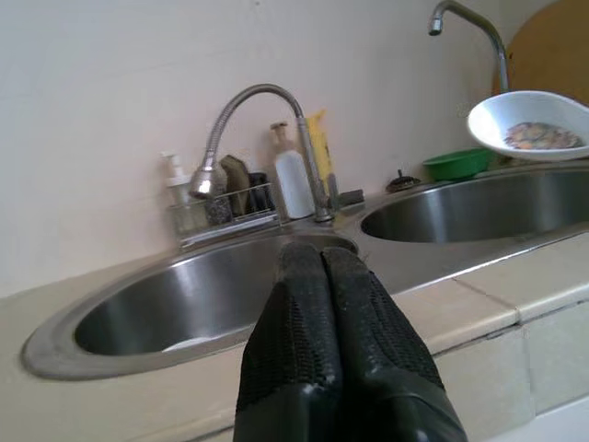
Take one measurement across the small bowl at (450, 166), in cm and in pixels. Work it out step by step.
Actual span ≈ 12.4 cm
Edges: (428, 171), (491, 159)
Apparent span = √((491 − 428)² + (171 − 159)²) = 64 px
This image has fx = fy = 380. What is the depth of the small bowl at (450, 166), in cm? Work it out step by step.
Depth = focal length × actual span / apparent span = 380 × 12.4 / 64 = 73.6 cm
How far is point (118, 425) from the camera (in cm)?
22.4
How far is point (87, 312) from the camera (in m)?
0.48
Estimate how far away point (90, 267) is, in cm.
72.6
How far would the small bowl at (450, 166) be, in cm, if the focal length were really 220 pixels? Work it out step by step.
Depth = focal length × actual span / apparent span = 220 × 12.4 / 64 = 42.6 cm
